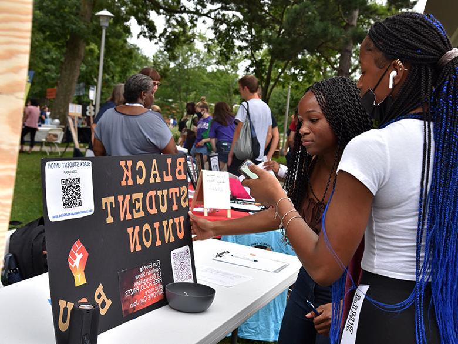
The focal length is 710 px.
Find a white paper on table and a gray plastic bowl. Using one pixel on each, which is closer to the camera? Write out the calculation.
White paper on table: at (251, 261), depth ~ 273.3 cm
Gray plastic bowl: at (189, 296), depth ~ 217.8 cm
Depths: 217.8 < 273.3
Closer to the camera: gray plastic bowl
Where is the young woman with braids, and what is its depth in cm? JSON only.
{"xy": [307, 194], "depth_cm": 253.6}
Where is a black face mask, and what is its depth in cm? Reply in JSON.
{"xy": [379, 107], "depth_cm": 193.4}
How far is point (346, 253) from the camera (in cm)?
183.5
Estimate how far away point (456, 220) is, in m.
1.81
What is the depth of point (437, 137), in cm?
181.5
